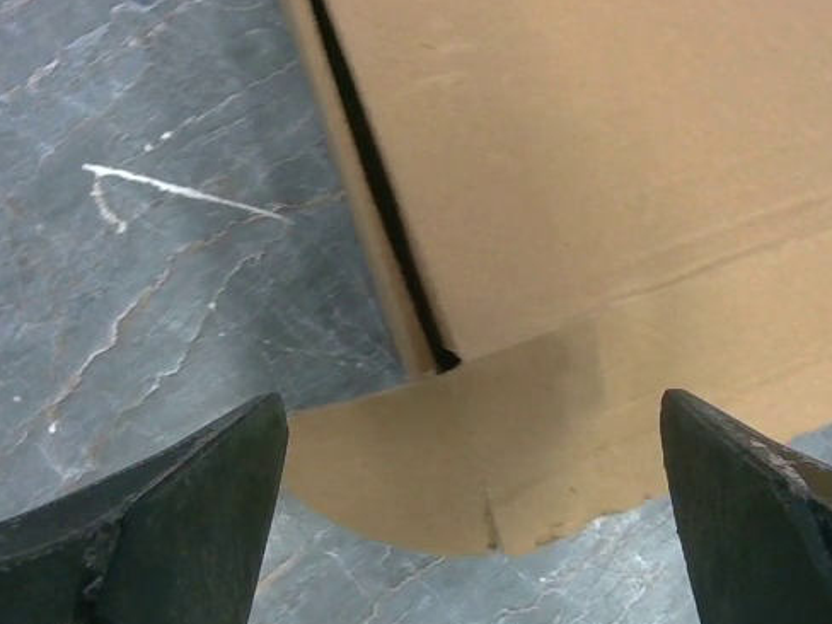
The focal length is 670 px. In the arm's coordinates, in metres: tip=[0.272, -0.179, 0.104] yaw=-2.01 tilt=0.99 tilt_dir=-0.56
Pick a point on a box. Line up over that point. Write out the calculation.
Box: at (653, 118)
Where the gripper would land: (456, 405)
Gap right in the image ~ 0.052 m
Gap up in the image ~ 0.075 m
Image right, in the arm's axes = (cos(yaw), sin(yaw)) = (cos(-2.01), sin(-2.01)) = (-0.425, -0.905)
Image up, in the arm's axes = (-sin(yaw), cos(yaw)) = (0.905, -0.425)
Move = gap right * image right + gap up * image up = 0.052 * (-0.425, -0.905) + 0.075 * (0.905, -0.425) = (0.046, -0.079) m
New position = tip + move = (0.272, -0.179) + (0.046, -0.079) = (0.318, -0.258) m
Distance to move = sqrt(0.046**2 + (-0.079)**2) = 0.091 m
Already lined up (within 0.02 m)? 0.091 >= 0.02, so no
